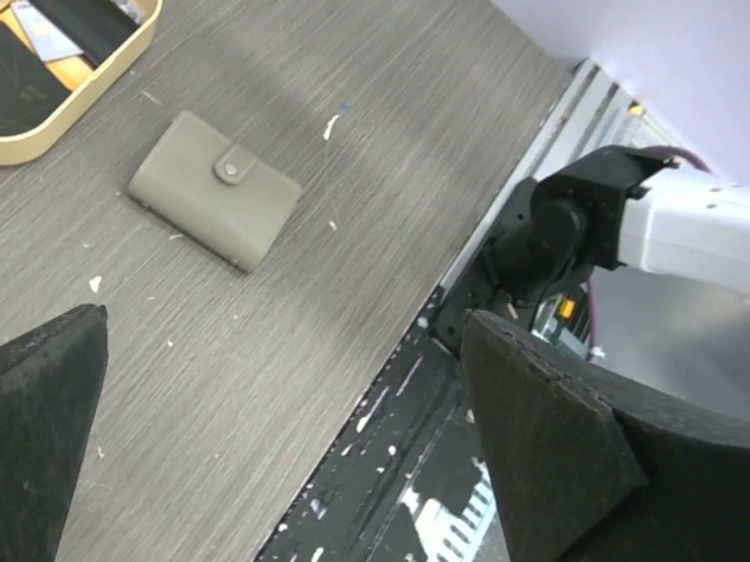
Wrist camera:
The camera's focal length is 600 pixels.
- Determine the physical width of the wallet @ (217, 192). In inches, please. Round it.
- Probably around 3 in.
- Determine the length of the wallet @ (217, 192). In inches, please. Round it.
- It's about 4 in long.
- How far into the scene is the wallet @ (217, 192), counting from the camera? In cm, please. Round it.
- It's about 42 cm away.
